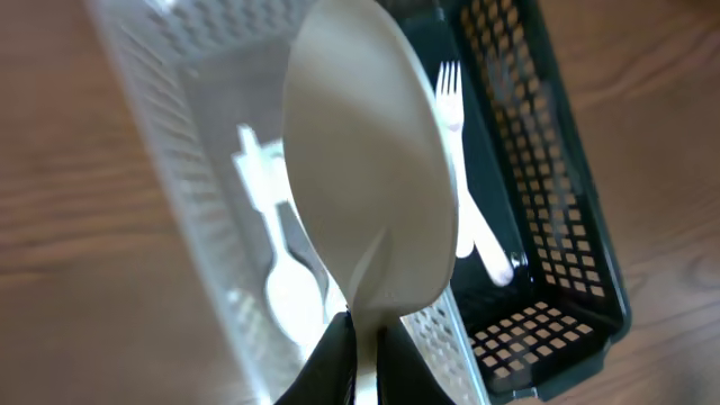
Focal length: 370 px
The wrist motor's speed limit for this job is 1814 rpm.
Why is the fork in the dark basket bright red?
It's white, not red.
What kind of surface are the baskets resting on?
They are resting on a brown surface with a wood grain look.
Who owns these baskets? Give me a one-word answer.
Unknown.
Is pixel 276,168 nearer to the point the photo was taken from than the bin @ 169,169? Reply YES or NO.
NO.
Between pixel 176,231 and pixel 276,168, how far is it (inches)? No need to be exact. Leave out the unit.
3
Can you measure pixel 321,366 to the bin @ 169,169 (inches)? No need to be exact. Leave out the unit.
7
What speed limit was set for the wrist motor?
The wrist motor's speed limit is 1814 rpm.
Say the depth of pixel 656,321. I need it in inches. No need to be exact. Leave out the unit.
15
